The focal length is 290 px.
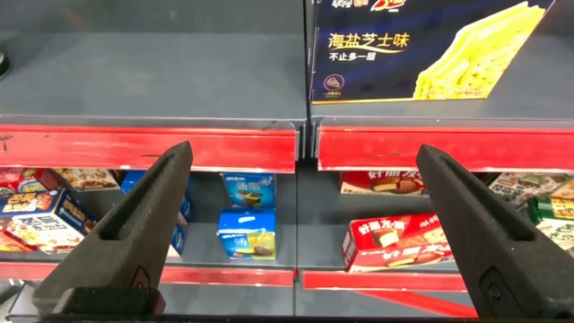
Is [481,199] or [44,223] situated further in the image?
[44,223]

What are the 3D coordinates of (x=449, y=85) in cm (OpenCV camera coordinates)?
(14.3, -6.6, 25.4)

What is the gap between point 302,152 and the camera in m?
0.284

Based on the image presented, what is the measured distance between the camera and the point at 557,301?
63mm

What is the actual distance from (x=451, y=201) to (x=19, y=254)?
0.806m

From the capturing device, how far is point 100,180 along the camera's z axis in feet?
2.128

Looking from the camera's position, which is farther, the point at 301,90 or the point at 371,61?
the point at 301,90

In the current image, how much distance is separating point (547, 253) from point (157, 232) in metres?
0.106

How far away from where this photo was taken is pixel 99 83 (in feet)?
0.962

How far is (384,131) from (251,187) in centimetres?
36.2

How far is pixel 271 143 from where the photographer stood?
0.276m

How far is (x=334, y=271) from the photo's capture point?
593 millimetres

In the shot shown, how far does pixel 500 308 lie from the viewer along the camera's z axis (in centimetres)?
7.6

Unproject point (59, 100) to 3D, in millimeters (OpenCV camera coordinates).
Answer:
(-215, -58, 277)

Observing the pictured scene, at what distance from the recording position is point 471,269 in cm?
8.9

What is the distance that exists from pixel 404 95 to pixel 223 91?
0.171 metres

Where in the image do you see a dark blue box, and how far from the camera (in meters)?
[421, 49], 0.226 meters
